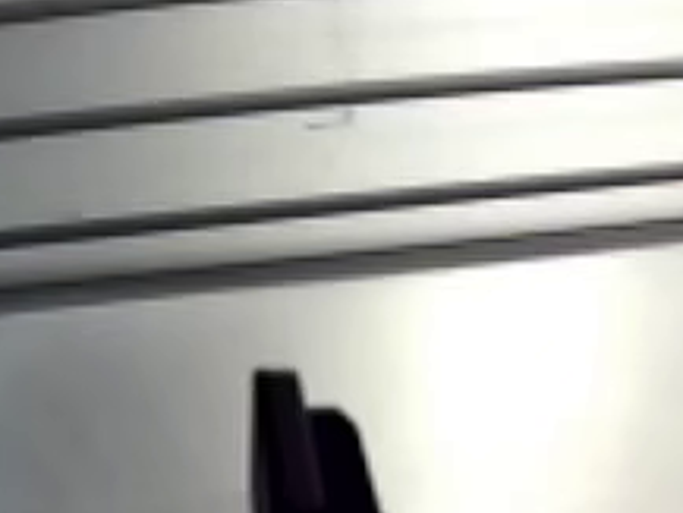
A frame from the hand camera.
Input: Determine the additional camera distance of pixel (653,473) over pixel (73,1). No need to be exact. Tell me briefly.
Output: Looks like 12 centimeters.
Input: does pixel (180,394) exceed 40 centimeters in distance from the camera
Output: yes
Input: Distance, pixel (180,394) to pixel (530,83)? No need to be exact. Tell me briefly.
Output: Straight line: 21 centimeters.
Input: Say the depth of pixel (70,401). No need to be exact. Answer in a sentence.
Output: I'd say 54 centimeters.
Input: How far into the scene is pixel (530,83), counting from the camera? No need to be exact. Tell me briefly.
Output: 53 centimeters.
